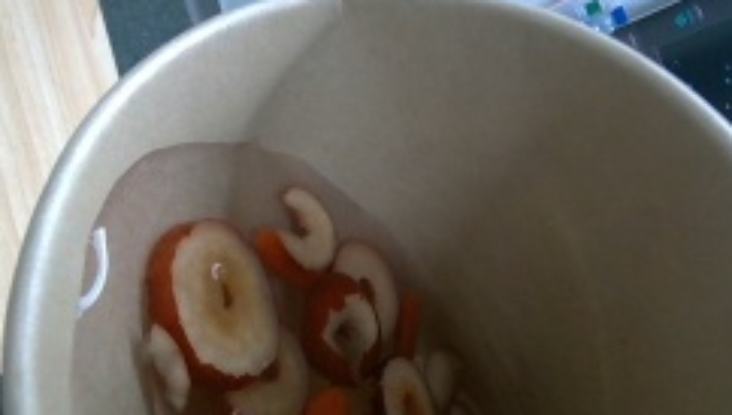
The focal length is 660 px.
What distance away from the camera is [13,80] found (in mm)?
419

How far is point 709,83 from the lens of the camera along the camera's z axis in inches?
63.40

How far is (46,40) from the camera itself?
45.5 cm

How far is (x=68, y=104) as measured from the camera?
45.4 cm

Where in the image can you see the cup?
(524, 168)

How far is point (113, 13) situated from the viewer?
4.754 feet

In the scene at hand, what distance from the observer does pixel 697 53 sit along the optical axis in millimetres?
1619

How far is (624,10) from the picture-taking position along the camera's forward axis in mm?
1516

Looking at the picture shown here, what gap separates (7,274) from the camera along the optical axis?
1.202 feet
